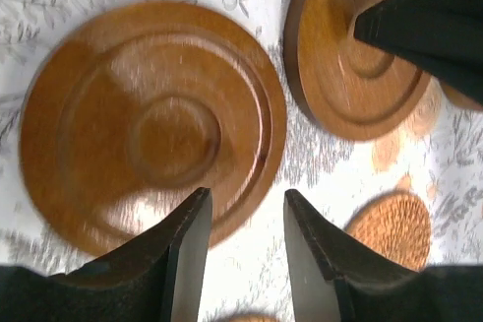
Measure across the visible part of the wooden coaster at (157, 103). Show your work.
Physical size ≈ 10.7 cm
Opposite edges: (21, 137), (285, 114)
Apparent size = sqrt((285 - 21)^2 + (137 - 114)^2) = 265 px
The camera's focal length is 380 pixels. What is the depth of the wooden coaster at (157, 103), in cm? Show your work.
Depth = focal length * physical size / apparent size = 380 * 10.7 / 265 = 15.3 cm
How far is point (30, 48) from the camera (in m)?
0.127
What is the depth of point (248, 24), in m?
0.169
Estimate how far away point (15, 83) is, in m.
0.127
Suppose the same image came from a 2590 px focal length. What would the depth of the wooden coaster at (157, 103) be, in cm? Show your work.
Depth = focal length * physical size / apparent size = 2590 * 10.7 / 265 = 104.6 cm
